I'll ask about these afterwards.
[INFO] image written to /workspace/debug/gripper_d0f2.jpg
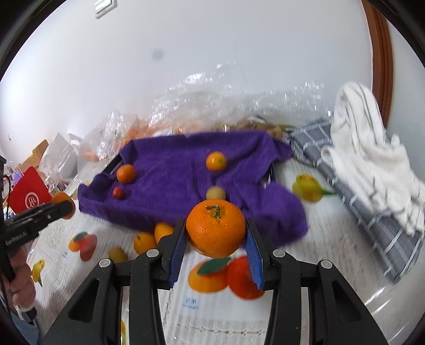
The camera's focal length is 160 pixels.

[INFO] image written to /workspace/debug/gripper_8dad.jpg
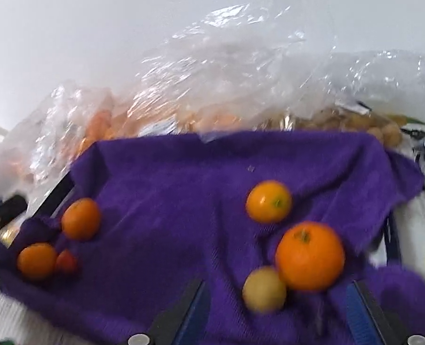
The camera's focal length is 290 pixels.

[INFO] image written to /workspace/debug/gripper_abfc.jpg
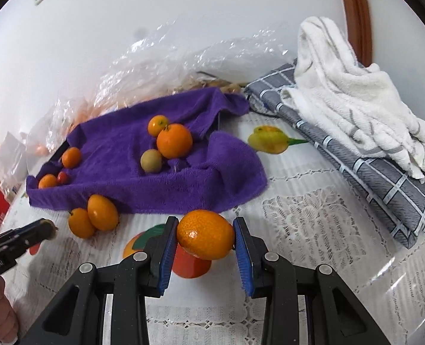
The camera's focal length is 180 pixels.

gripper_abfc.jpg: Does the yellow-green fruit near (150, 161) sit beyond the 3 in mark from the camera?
yes
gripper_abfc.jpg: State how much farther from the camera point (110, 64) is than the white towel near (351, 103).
8.0 in.
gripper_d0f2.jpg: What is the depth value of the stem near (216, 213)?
4.0 in, roughly.
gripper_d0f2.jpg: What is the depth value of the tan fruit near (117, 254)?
Around 6.5 in.
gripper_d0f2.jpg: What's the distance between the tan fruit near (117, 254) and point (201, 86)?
Somewhere around 14.2 in.
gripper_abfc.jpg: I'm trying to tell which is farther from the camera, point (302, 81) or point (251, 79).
The farther one is point (251, 79).
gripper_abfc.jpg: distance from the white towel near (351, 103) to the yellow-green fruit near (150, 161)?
~9.0 in
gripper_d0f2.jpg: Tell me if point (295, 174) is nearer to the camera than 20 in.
yes
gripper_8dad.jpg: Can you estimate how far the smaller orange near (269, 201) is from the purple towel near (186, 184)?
It comes to 4.2 in.
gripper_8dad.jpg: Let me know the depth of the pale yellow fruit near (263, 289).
Roughly 6.1 in.
